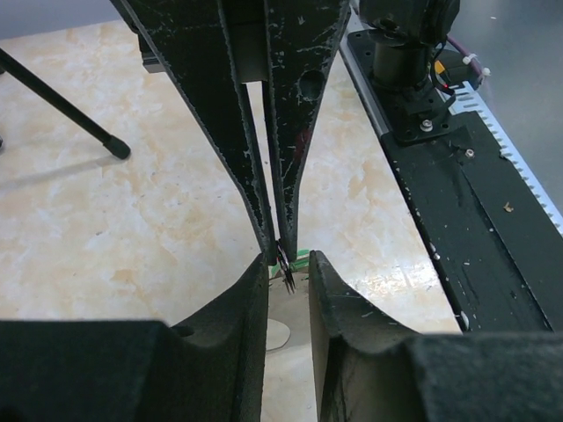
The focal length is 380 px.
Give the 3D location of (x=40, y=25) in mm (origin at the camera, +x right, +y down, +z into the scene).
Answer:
(-372, -285, 588)

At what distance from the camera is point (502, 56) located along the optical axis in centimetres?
46.8

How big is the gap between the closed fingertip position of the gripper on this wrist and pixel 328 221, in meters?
0.222

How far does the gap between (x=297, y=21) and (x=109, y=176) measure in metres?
0.378

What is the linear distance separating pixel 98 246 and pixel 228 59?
328 mm

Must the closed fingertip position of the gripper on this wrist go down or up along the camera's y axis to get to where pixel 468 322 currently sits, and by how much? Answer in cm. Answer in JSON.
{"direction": "down", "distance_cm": 7.2}

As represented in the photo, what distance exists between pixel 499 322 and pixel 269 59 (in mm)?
302

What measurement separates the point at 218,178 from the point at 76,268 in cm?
16.1

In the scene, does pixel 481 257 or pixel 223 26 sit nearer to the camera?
pixel 223 26

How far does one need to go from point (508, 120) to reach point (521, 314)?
0.223 m

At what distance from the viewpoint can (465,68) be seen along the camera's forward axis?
1.508ft

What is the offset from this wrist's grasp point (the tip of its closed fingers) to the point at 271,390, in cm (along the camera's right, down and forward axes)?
(-1.1, 11.9, 14.3)

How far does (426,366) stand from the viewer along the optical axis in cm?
3.8

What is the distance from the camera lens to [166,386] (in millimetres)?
44

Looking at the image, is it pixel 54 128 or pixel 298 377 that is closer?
pixel 298 377

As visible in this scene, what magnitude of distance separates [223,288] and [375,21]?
291 millimetres

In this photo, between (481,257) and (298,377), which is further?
(481,257)

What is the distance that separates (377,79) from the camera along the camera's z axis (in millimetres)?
437

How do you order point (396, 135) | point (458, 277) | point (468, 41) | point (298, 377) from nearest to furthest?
point (298, 377), point (458, 277), point (396, 135), point (468, 41)

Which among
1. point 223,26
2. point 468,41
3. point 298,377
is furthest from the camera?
point 468,41

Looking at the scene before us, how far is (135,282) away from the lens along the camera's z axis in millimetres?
349

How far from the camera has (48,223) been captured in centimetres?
39.0

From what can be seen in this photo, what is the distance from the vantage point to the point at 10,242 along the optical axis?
0.381 metres

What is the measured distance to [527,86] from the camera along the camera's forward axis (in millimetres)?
438

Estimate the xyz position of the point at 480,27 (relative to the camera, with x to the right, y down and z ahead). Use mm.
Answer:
(269, -247, 501)

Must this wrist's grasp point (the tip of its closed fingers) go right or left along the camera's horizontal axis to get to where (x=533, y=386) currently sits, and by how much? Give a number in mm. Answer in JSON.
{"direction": "right", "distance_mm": 17}

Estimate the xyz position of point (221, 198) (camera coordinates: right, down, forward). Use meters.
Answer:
(-0.061, -0.013, 0.391)
